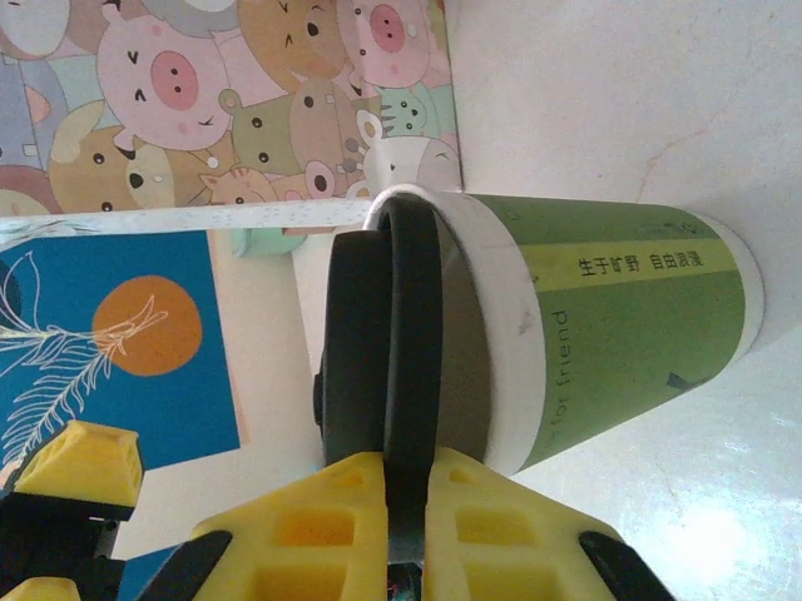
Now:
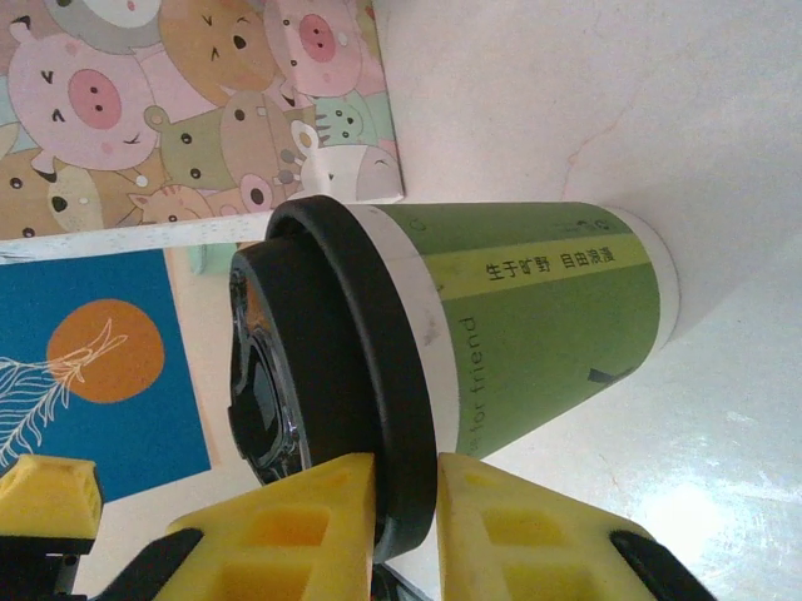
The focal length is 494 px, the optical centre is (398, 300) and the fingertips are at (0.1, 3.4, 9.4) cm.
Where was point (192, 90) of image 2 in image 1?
[265, 76]
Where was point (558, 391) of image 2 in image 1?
[636, 393]
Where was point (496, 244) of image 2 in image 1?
[589, 240]
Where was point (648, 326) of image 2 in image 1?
[731, 334]
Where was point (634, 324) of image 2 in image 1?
[718, 331]
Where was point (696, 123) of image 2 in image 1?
[797, 129]
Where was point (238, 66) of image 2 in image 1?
[310, 54]
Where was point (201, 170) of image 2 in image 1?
[268, 155]
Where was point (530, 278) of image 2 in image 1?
[621, 276]
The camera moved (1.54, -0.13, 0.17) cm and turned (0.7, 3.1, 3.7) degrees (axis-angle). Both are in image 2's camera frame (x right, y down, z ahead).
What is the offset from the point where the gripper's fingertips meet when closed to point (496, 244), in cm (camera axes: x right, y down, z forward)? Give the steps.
In image 1: (589, 240)
Lens distortion: small
Corrected for the turn = (589, 240) rotated by (-0.7, -3.1, -3.7) degrees = (555, 236)
Parallax in x = 555 - 496 = 59 px
Pixels from centre = 555 - 398 = 157 px
Depth = (focal length · move right - pixels from centre · move ahead) / parallax = (494 · 1.54 - 157 · 0.17) / 59 = (760.76 - 26.69) / 59 = 734.07 / 59 = 12.4 cm
Right of the camera = (x - centre x) · depth / focal length = (496 - 398) · 12.4 / 494 = 2.5 cm
Down from the camera = (y - centre y) · depth / focal length = (244 - 300) · 12.4 / 494 = -1.4 cm
From the fingertips = (right, down, depth) - fingertips = (2.5, -1.4, 12.4) - (0.1, 3.4, 9.4) = (2.4, -4.8, 3.0) cm
Is that point where the fingertips would close? no
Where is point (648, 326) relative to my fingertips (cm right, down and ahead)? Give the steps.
In image 1: (731, 334)
Lens distortion: small
Corrected for the turn = (731, 334) rotated by (-0.7, -3.1, -3.7) degrees = (695, 319)
Parallax in x = 695 - 648 = 47 px
Pixels from centre = 695 - 398 = 297 px
Depth = (focal length · move right - pixels from centre · move ahead) / parallax = (494 · 1.54 - 297 · 0.17) / 47 = (760.76 - 50.49) / 47 = 710.27 / 47 = 15.1 cm
Right of the camera = (x - centre x) · depth / focal length = (648 - 398) · 15.1 / 494 = 7.6 cm
Down from the camera = (y - centre y) · depth / focal length = (326 - 300) · 15.1 / 494 = 0.8 cm
From the fingertips = (right, down, depth) - fingertips = (7.6, 0.8, 15.1) - (0.1, 3.4, 9.4) = (7.5, -2.6, 5.7) cm
Is that point where the fingertips would close? no
